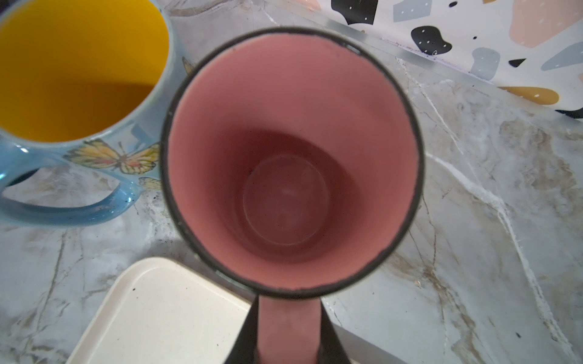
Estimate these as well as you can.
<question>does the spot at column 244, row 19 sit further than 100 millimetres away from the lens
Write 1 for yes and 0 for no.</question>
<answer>1</answer>
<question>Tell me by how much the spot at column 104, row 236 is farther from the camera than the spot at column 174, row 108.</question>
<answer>Around 115 millimetres</answer>
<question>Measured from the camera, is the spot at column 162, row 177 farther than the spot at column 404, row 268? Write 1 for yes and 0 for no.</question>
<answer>0</answer>
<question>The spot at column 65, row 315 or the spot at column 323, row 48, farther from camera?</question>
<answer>The spot at column 65, row 315</answer>
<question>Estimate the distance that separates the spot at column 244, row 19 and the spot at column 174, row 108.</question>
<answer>Around 234 millimetres</answer>
